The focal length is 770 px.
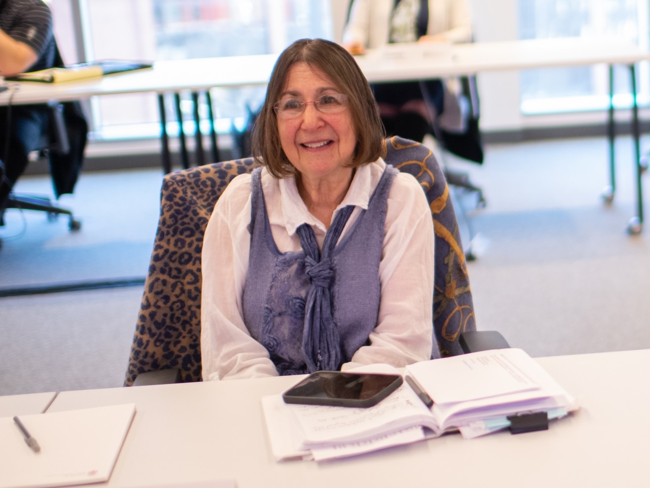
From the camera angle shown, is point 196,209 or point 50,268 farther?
point 50,268

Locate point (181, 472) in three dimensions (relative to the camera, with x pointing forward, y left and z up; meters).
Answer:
(0.95, 0.18, -0.28)

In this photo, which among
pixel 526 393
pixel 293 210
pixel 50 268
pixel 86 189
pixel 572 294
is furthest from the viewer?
pixel 86 189

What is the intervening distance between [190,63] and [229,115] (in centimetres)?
197

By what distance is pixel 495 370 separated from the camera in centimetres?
109

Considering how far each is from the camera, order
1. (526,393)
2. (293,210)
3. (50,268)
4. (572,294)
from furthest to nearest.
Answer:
(50,268), (572,294), (293,210), (526,393)

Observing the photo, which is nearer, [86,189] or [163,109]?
[163,109]

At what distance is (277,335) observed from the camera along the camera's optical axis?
1.44 metres

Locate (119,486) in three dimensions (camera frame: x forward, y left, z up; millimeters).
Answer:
(934, 247, -290)

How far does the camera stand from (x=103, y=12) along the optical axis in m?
5.30

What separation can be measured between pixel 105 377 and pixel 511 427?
70.2 inches

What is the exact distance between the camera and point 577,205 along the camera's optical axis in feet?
13.1

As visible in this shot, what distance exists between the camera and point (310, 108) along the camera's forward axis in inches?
56.0

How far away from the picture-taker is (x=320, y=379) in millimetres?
1104

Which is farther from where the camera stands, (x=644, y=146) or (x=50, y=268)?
(x=644, y=146)

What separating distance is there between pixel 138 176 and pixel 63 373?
9.34 ft

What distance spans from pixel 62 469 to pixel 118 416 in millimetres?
135

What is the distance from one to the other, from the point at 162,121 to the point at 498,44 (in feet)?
5.70

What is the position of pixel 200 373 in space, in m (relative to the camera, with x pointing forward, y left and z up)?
(1.57, 0.25, -0.26)

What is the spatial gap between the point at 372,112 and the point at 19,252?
9.17ft

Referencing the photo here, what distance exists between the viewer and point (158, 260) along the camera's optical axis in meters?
1.49

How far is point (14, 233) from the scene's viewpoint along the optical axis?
13.4 feet

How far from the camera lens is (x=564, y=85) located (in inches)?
225
